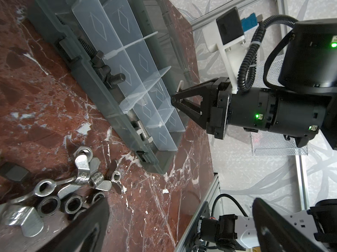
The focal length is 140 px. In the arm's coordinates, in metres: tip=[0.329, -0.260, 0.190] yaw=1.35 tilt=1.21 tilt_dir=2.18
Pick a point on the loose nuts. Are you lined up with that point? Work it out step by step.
Loose nuts: at (79, 174)
Where the gripper would land if it went straight down: (57, 192)
Offset right in the picture ≈ 0.015 m
Offset up in the picture ≈ 0.019 m
Picture right, in the arm's axes = (cos(yaw), sin(yaw)) = (cos(1.35), sin(1.35)) = (0.219, 0.976)
Picture up, in the arm's axes = (-sin(yaw), cos(yaw)) = (-0.976, 0.219)
Move = offset right × picture right + offset up × picture up = 0.015 × (0.219, 0.976) + 0.019 × (-0.976, 0.219) = (-0.015, 0.019) m
Target = tip + move = (0.329, -0.260) + (-0.015, 0.019) = (0.314, -0.241) m
Length of the move = √((-0.015)² + 0.019²) = 0.024 m
Lined up (within 0.02 m)? 0.024 ≥ 0.02, so no
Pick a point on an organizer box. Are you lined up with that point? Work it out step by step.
Organizer box: at (102, 96)
Where the gripper would land if it went straight down: (57, 192)
Offset right in the picture ≈ 0.015 m
Offset up in the picture ≈ 0.119 m
Picture right, in the arm's axes = (cos(yaw), sin(yaw)) = (cos(1.35), sin(1.35)) = (0.219, 0.976)
Picture up, in the arm's axes = (-sin(yaw), cos(yaw)) = (-0.976, 0.219)
Move = offset right × picture right + offset up × picture up = 0.015 × (0.219, 0.976) + 0.119 × (-0.976, 0.219) = (-0.113, 0.041) m
Target = tip + move = (0.329, -0.260) + (-0.113, 0.041) = (0.216, -0.219) m
Length of the move = √((-0.113)² + 0.041²) = 0.120 m
Lined up (within 0.02 m)? 0.120 ≥ 0.02, so no
